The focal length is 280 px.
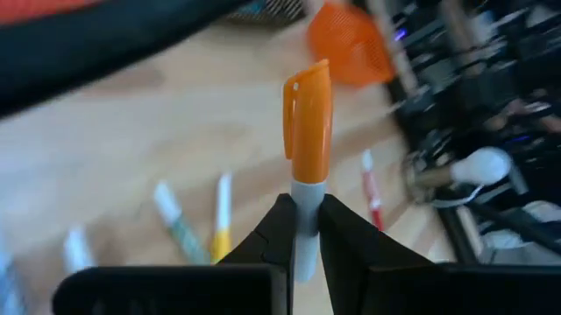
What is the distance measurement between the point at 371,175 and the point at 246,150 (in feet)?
0.773

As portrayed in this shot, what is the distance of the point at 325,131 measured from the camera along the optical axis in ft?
0.288

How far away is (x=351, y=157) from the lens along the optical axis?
1.435ft

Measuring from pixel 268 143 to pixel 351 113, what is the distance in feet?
0.677

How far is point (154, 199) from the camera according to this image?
0.228 m

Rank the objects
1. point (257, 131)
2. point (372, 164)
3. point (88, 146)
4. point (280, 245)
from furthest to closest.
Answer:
point (372, 164) > point (257, 131) > point (88, 146) > point (280, 245)

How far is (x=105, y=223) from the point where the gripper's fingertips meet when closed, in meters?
0.167

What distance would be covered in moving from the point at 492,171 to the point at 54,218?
1.816 ft

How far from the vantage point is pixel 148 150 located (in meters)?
0.237

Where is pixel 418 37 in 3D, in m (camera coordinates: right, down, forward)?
(0.805, -0.729, 1.666)

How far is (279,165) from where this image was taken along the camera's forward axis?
1.085ft

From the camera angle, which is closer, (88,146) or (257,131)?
(88,146)

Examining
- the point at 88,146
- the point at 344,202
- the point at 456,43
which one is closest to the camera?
the point at 88,146

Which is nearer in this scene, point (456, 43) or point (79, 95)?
point (79, 95)

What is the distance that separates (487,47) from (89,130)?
6.607 ft

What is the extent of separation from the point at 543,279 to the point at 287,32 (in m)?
0.434

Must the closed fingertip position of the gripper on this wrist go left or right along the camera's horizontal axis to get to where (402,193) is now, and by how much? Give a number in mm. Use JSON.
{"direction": "right", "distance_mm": 208}

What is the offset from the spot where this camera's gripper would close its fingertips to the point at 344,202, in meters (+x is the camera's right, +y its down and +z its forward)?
(0.076, 0.040, 0.284)

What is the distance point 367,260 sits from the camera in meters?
0.061

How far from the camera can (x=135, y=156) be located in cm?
22.9

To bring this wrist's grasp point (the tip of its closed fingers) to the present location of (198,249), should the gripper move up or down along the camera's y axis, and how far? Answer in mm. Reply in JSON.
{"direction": "down", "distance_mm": 54}

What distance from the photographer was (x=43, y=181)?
7.29 inches

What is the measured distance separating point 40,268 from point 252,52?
295mm

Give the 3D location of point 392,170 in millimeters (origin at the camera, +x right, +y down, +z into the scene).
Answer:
(198, 18, 511)

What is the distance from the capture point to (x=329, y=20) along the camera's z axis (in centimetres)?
40.8

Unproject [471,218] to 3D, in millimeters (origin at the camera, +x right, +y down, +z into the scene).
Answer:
(447, 138, 666)

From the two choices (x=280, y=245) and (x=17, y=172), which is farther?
(x=17, y=172)
